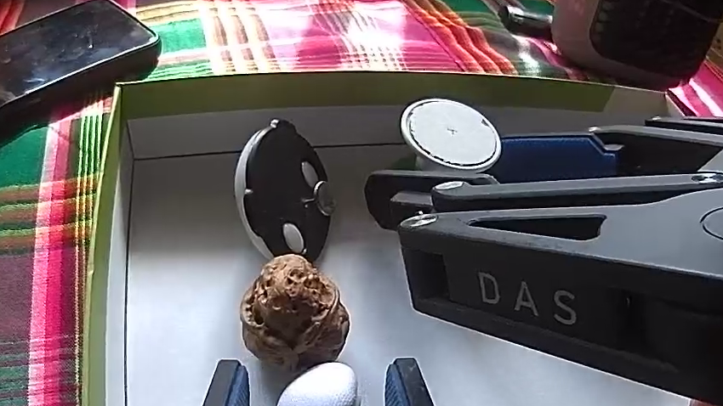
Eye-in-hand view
Is the sign of range_to(the walnut at pixel (293,318)) minus range_to(the black phone at pixel (81,49)) negative or positive? Negative.
A time-of-flight sensor at the camera times light round trips. Which gives the longer round trip: the walnut at pixel (293,318) or the black phone at pixel (81,49)? The black phone.
With columns numbered from the left edge, is the column shift that would bring the black phone at pixel (81,49) to the centre positive or negative? Positive.
Which image half, left or right, should the arm drop a lid in so it shares a side with the black phone at pixel (81,49)? Left.
